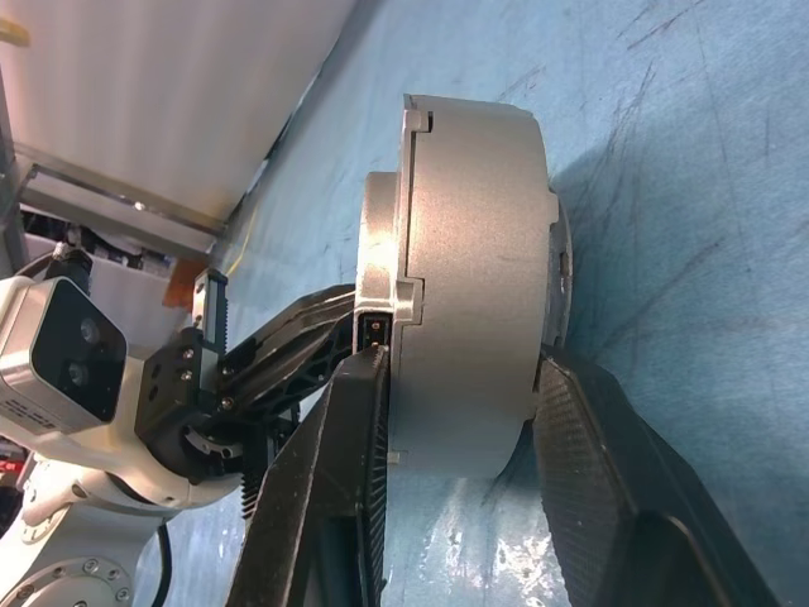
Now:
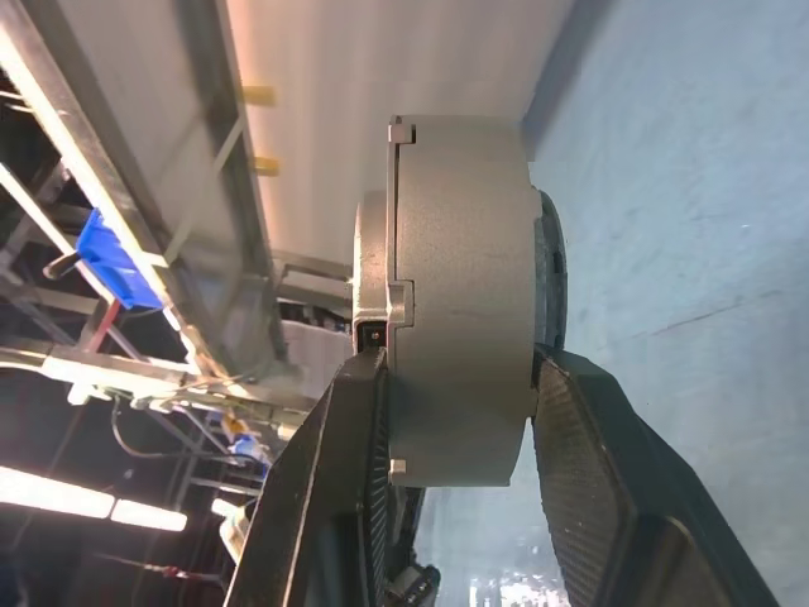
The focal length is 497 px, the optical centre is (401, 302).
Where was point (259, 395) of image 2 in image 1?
out of view
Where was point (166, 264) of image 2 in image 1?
out of view
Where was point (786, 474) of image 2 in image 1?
hidden
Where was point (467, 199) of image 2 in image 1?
moved
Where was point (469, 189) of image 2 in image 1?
moved
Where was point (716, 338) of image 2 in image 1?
hidden
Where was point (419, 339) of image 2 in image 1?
moved
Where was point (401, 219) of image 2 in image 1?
moved
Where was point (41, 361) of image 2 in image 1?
out of view
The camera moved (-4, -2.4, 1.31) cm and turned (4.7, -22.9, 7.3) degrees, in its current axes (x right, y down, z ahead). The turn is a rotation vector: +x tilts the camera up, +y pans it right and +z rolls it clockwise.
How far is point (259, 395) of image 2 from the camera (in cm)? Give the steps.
Match in image 1: out of view, so can't triangulate
Depth by eye: about 92.1 cm
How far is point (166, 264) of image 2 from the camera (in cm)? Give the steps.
Match in image 1: out of view, so can't triangulate
Depth by eye: about 55.9 cm
